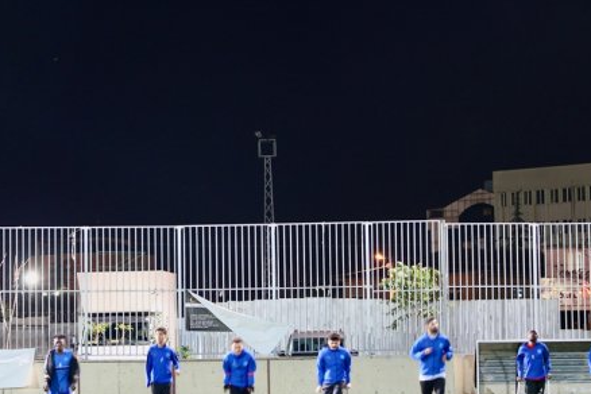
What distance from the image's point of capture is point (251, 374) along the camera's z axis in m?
29.4

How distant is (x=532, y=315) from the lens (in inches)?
1308

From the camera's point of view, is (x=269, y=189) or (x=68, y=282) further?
(x=269, y=189)

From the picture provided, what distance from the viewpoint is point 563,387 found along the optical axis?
33441mm

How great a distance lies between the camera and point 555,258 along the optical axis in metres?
34.1

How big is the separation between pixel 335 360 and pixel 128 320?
6397 mm

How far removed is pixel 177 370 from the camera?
29123 mm

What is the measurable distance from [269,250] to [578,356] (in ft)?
22.0

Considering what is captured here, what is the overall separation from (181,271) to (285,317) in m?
2.28

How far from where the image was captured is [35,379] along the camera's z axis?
1294 inches

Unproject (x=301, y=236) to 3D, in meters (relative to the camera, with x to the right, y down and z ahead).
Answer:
(0.12, 0.79, 32.39)

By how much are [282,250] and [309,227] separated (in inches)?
32.8

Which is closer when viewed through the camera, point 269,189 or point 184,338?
point 184,338

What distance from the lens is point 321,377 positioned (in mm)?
28665

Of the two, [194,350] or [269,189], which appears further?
[269,189]

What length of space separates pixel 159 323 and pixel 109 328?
3.54 ft

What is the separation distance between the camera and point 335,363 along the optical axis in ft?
93.8

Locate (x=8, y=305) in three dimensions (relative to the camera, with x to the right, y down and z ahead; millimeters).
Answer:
(-5799, 2197, 33062)

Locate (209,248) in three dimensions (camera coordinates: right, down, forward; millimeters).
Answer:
(-1713, 1039, 32716)

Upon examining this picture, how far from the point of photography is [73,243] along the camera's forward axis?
3297 cm

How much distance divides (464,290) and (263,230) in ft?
13.9
